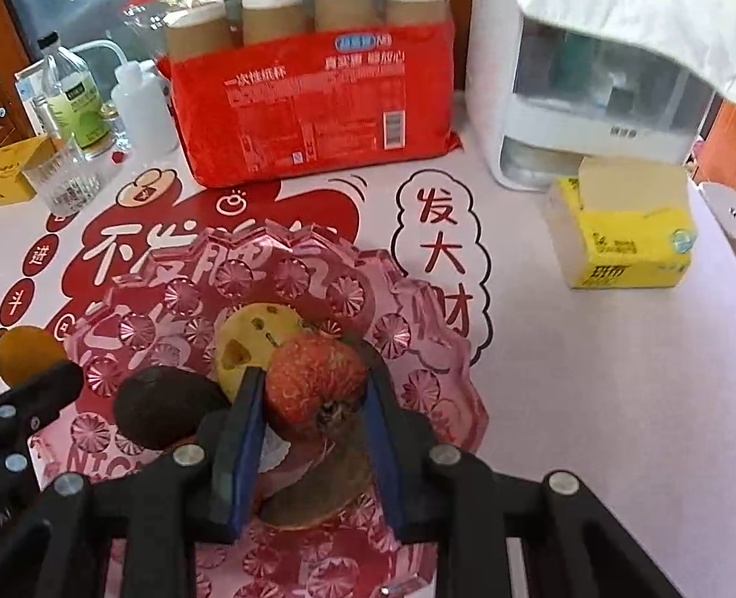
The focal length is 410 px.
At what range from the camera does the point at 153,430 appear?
0.687ft

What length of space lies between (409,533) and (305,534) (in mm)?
180

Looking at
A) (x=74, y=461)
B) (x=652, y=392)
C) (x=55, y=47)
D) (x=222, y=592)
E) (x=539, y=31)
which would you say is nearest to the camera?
(x=222, y=592)

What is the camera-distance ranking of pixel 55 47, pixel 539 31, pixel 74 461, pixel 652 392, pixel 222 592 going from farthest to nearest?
1. pixel 55 47
2. pixel 652 392
3. pixel 539 31
4. pixel 74 461
5. pixel 222 592

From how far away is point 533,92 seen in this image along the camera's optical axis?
29.2 cm

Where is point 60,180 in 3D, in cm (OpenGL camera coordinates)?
(-35.4, 13.5, -35.3)

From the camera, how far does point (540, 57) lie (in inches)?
10.40

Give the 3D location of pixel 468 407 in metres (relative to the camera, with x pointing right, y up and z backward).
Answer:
(0.056, -0.059, -0.211)

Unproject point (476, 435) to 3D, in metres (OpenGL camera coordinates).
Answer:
(0.058, -0.071, -0.199)

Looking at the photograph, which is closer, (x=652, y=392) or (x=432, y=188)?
(x=652, y=392)

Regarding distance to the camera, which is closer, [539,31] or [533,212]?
[539,31]

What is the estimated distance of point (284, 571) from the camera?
0.622 feet

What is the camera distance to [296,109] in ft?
1.112

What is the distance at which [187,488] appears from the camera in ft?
0.228

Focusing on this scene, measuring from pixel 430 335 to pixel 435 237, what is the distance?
146 millimetres

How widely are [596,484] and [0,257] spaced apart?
67.5cm

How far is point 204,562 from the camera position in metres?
0.190

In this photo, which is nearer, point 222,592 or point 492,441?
point 222,592

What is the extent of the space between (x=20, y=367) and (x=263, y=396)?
0.112 metres

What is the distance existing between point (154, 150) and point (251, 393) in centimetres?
45.4

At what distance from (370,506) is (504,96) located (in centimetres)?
32.9

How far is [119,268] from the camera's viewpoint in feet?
1.131

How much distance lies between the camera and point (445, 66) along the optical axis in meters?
0.340
